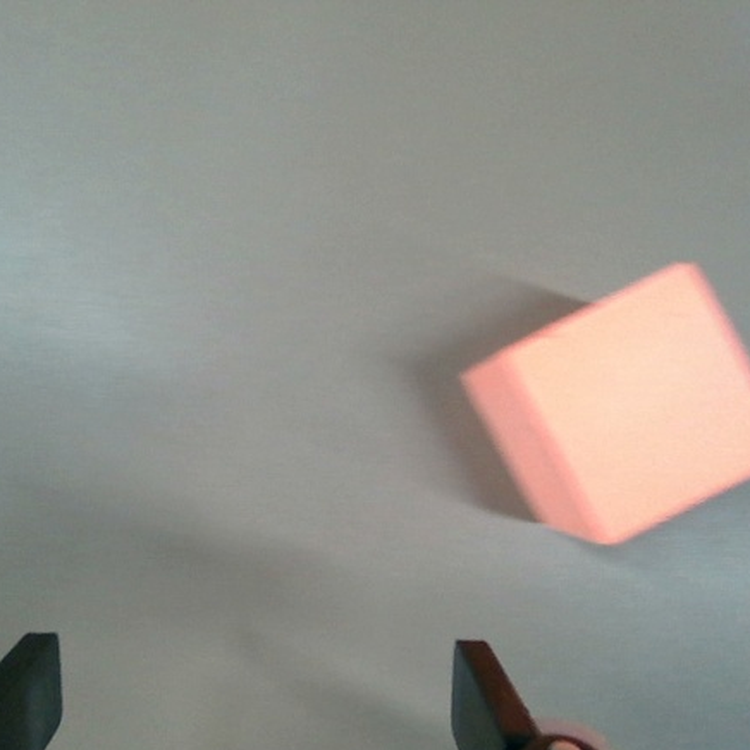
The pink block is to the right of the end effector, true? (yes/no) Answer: yes
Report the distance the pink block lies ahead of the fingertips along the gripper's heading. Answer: 0.023 m
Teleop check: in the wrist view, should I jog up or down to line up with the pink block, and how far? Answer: up: 0.063 m
